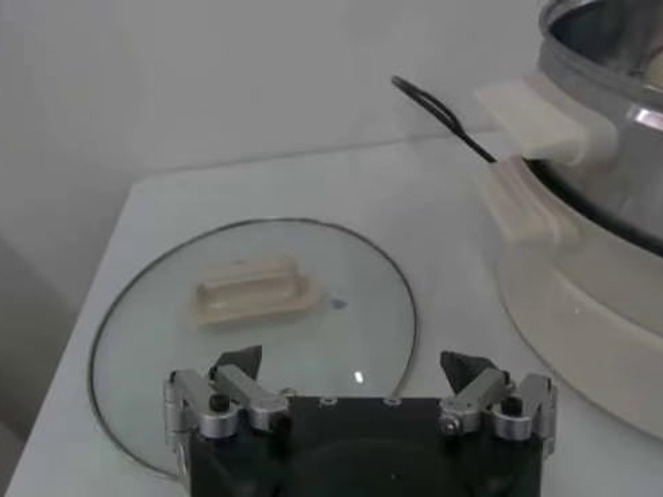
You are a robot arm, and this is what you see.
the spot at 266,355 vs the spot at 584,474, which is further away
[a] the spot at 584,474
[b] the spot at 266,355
[b] the spot at 266,355
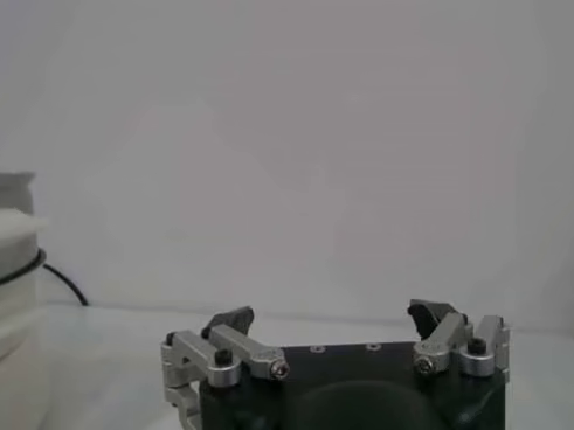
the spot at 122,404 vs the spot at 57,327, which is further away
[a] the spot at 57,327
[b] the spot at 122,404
[a] the spot at 57,327
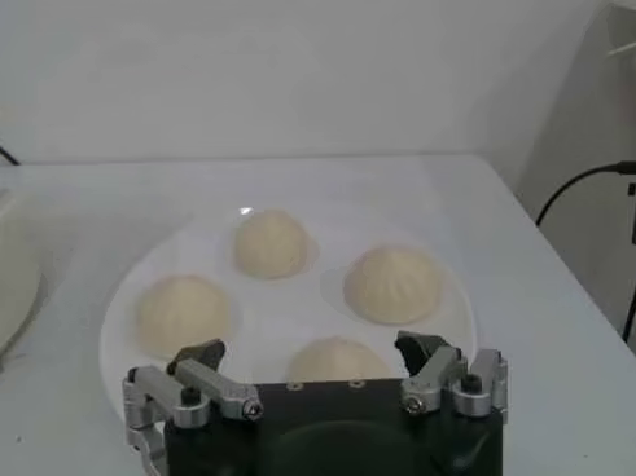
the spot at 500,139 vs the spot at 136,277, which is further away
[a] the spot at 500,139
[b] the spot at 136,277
[a] the spot at 500,139
